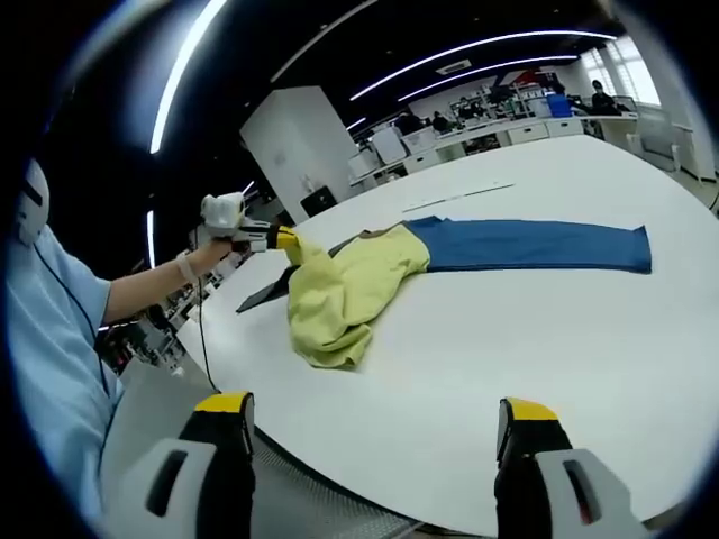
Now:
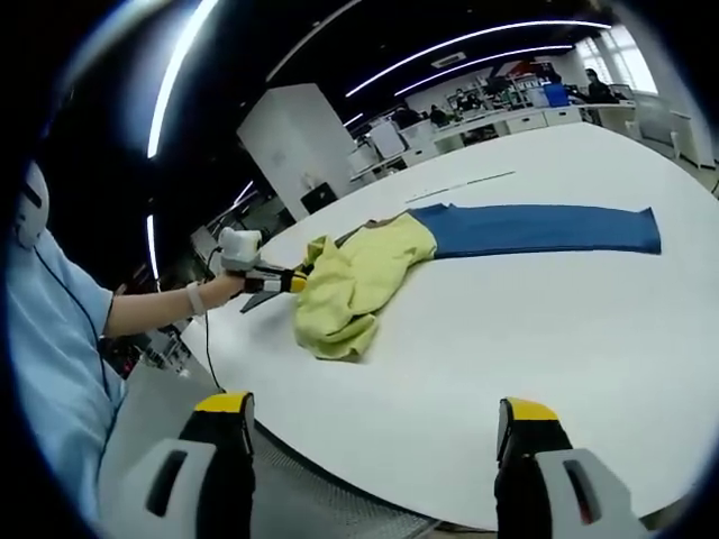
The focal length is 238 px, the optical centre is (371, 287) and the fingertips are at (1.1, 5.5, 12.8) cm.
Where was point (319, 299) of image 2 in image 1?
[315, 307]
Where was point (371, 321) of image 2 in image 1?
[365, 332]
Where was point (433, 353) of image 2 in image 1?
[424, 364]
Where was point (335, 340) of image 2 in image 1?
[330, 350]
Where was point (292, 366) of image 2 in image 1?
[288, 371]
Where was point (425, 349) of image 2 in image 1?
[416, 361]
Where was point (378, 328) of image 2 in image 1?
[373, 338]
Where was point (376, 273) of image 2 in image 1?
[370, 284]
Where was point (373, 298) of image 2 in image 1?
[367, 308]
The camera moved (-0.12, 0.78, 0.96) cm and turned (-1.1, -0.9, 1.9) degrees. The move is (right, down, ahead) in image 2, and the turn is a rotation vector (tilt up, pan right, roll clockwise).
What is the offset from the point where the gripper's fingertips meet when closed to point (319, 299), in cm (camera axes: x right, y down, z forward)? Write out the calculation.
Same point in image 1: (315, 307)
Lens distortion: small
Corrected for the turn = (315, 307) rotated by (1.1, 0.9, -1.9) degrees = (320, 304)
Disparity in y = 304 − 299 = 5 px, too small to triangulate
Estimated depth ≈ 30.9 cm
Right of the camera ≈ -6.9 cm
Down from the camera ≈ 1.6 cm
Offset = (right, down, depth) − fingertips = (-6.9, 1.6, 30.9) − (1.1, 5.5, 12.8) = (-8.0, -3.9, 18.1) cm
Between the fingers? no
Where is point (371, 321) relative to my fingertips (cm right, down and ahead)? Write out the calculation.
Same point in image 1: (365, 332)
Lens distortion: small
Corrected for the turn = (365, 332) rotated by (1.1, 0.9, -1.9) degrees = (370, 327)
Disparity in y = 327 − 321 = 6 px, too small to triangulate
Estimated depth ≈ 25.1 cm
Right of the camera = (x − centre x) × depth ÷ focal length = (371 − 371) × 25.1 ÷ 238 = 0.0 cm
Down from the camera = (y − centre y) × depth ÷ focal length = (321 − 287) × 25.1 ÷ 238 = 3.6 cm
Offset = (right, down, depth) − fingertips = (0.0, 3.6, 25.1) − (1.1, 5.5, 12.8) = (-1.1, -1.9, 12.3) cm
Between the fingers? no
